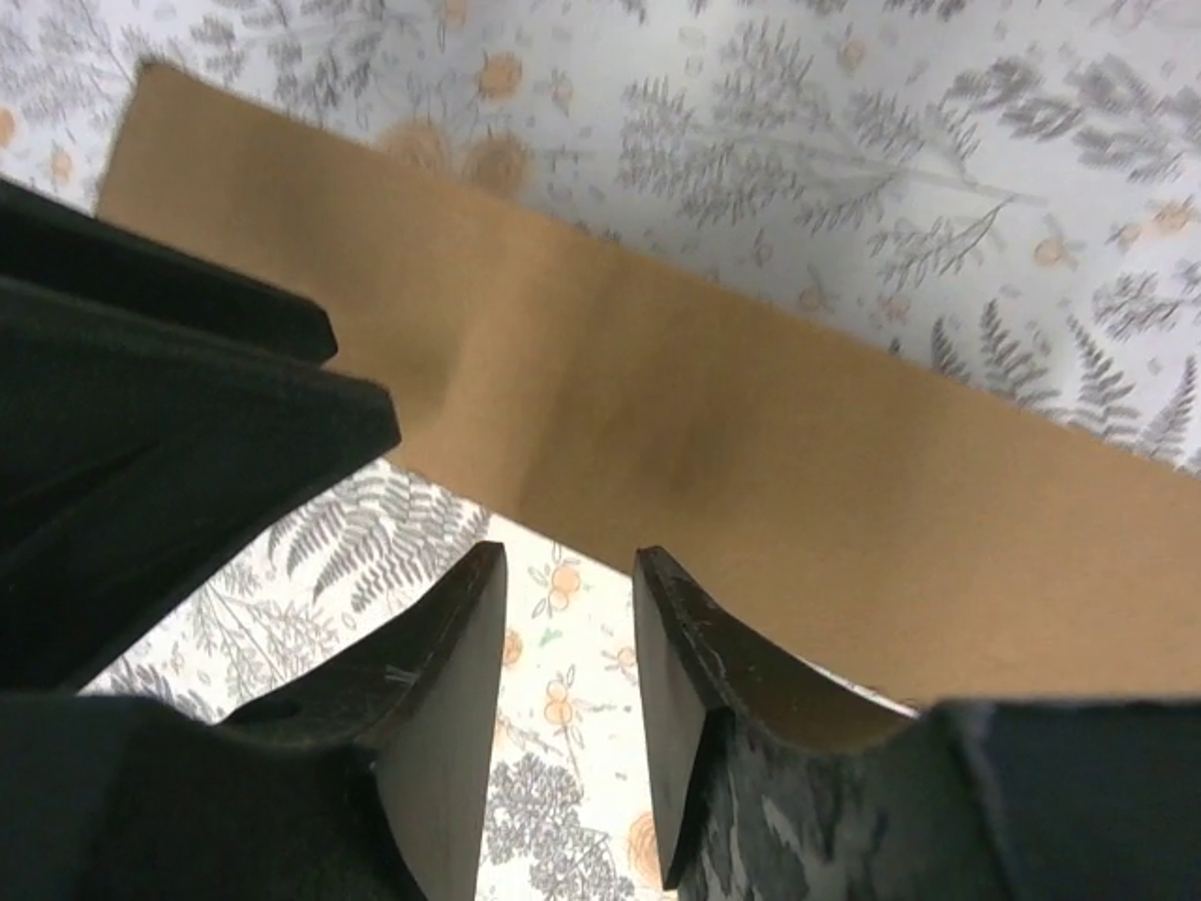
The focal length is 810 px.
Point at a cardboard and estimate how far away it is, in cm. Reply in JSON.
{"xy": [959, 552], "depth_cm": 14.9}
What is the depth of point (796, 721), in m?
0.072
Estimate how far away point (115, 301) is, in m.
0.134
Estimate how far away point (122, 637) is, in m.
0.119
